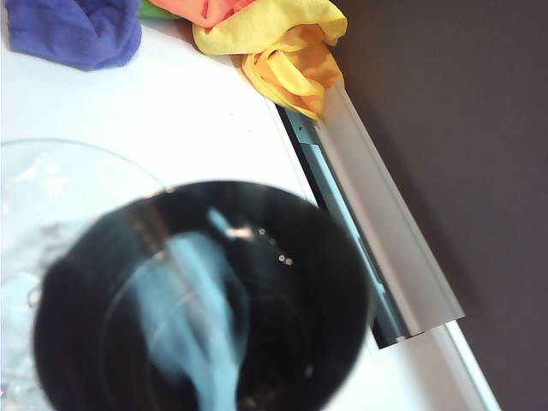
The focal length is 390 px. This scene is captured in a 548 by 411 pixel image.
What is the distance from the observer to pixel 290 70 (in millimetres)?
549

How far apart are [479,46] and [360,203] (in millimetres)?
232

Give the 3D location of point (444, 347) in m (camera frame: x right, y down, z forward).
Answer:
(0.204, 0.176, 0.482)

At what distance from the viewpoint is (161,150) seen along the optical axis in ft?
1.284

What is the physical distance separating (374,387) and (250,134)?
1.030 feet

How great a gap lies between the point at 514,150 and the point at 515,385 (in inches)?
10.07

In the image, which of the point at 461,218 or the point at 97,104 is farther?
the point at 461,218

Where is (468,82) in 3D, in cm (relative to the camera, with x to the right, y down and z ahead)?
(22.2, -14.2, 45.8)

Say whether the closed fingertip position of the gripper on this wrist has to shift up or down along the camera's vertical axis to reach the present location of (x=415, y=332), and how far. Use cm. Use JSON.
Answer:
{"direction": "down", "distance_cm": 11.6}

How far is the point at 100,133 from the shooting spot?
1.186ft

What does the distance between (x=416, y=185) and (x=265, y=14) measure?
0.961 feet

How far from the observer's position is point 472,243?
459 mm

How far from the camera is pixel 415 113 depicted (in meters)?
0.511

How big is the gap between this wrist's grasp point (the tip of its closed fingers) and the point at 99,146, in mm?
312

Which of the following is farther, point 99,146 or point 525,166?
point 525,166

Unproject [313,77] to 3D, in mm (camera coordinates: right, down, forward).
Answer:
(54, -198, 608)

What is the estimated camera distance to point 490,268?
44.4cm

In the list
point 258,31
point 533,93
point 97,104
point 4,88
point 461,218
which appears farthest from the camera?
point 258,31

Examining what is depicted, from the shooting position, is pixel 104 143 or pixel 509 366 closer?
pixel 104 143

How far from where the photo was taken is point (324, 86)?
60.3cm

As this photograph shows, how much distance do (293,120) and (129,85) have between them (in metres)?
0.229

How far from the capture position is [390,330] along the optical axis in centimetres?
44.2

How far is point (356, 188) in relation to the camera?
54.6 cm

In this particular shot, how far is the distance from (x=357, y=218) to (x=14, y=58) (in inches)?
16.37

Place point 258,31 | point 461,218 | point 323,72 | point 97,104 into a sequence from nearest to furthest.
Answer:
point 97,104 < point 461,218 < point 258,31 < point 323,72

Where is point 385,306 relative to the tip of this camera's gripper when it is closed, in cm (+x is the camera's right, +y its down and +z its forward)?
(13.5, 8.3, 36.4)

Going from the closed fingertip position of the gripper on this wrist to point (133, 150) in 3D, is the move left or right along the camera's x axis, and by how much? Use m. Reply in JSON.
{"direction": "left", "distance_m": 0.130}
